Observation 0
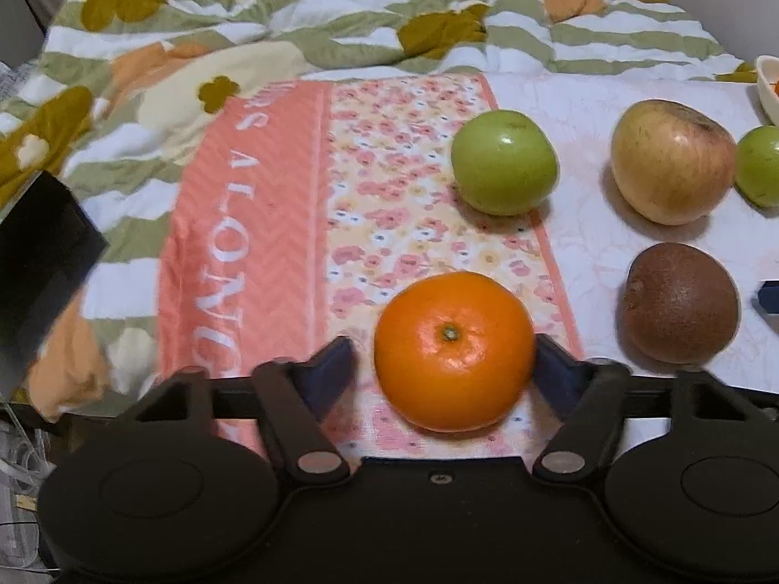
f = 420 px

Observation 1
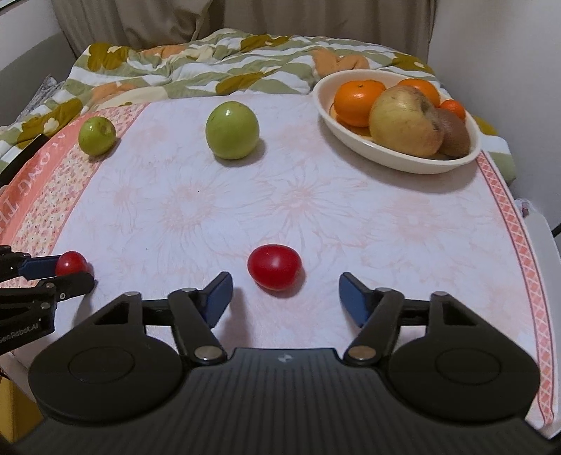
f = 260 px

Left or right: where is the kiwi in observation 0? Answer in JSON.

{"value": "right"}

